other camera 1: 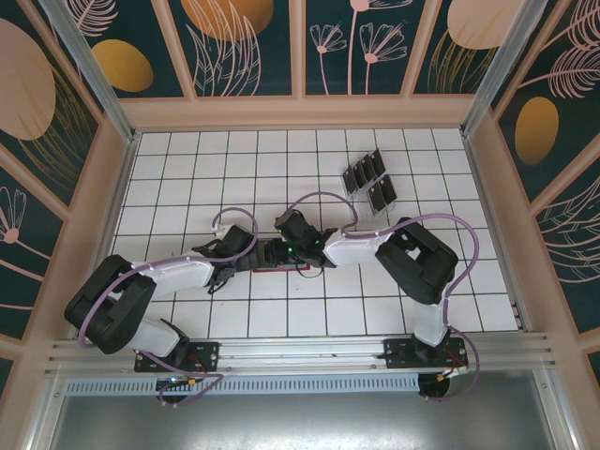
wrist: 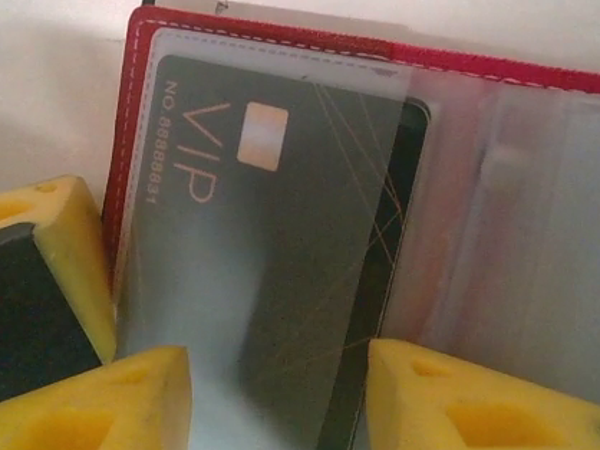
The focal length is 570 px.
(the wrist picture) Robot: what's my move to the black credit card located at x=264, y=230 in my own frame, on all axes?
0.1in left, 0.6in up and 0.8in forward
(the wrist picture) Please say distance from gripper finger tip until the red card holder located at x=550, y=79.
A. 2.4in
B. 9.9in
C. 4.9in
A
